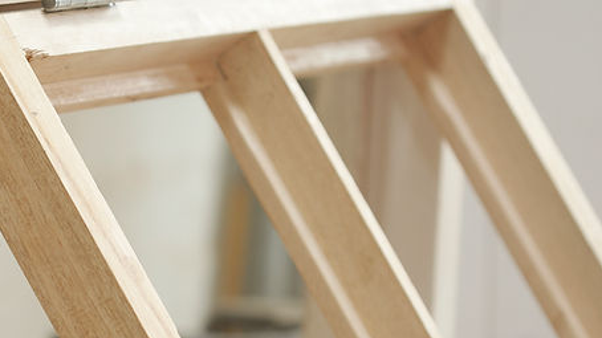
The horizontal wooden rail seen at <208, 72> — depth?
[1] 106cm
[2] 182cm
[2]
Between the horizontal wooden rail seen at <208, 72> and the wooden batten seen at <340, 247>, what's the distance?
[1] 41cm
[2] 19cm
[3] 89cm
[2]
